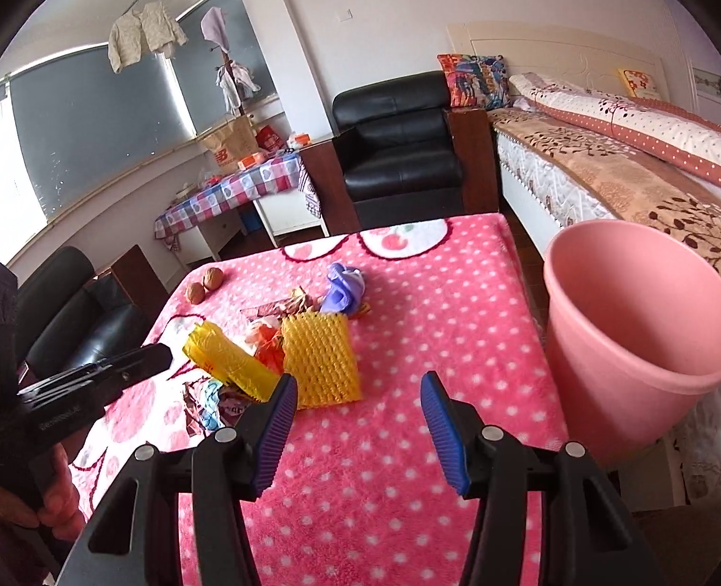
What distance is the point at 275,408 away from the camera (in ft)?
0.30

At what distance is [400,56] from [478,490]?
207.4cm

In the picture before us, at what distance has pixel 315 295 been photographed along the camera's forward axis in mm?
326

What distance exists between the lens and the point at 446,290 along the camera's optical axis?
269 millimetres

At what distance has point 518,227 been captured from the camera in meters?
1.18

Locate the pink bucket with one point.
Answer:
[642, 334]

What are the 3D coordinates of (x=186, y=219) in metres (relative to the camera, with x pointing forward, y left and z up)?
(1.663, 1.162, 0.505)

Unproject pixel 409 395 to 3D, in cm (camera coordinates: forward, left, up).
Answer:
(19.4, -3.5, -7.2)

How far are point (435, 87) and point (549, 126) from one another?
891mm

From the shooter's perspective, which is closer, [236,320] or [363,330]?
[363,330]

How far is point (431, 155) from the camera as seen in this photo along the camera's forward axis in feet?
4.01

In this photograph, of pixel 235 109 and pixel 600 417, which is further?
pixel 235 109

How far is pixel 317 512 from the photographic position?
13.9cm

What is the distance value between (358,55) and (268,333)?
6.584 ft

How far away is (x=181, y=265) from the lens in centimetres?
195.4

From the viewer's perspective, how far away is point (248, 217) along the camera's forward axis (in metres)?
2.14

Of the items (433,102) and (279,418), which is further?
(433,102)

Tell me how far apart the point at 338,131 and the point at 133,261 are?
1476 millimetres
